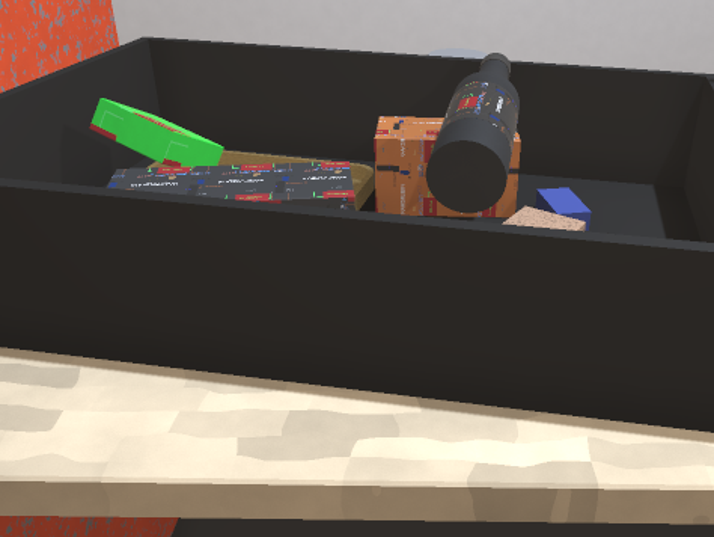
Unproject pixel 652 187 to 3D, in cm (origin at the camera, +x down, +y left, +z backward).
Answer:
(-8.5, -30.9, -74.1)

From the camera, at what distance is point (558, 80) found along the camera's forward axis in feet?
2.38

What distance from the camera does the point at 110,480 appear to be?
1.374 feet

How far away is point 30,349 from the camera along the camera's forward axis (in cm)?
52.8

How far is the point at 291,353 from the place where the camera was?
473mm

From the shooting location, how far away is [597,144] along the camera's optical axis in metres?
0.74

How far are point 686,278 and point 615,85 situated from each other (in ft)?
1.28

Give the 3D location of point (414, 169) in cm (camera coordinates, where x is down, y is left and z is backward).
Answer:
(-9.0, -5.3, -67.2)

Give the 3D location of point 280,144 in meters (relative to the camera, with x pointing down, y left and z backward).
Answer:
(-0.138, 0.083, -0.841)

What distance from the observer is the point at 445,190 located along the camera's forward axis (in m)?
0.55

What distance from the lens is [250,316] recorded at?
0.47 meters

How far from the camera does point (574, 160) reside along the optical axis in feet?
2.49

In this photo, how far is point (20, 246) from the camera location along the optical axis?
1.596 ft

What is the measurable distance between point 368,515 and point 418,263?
0.14 m
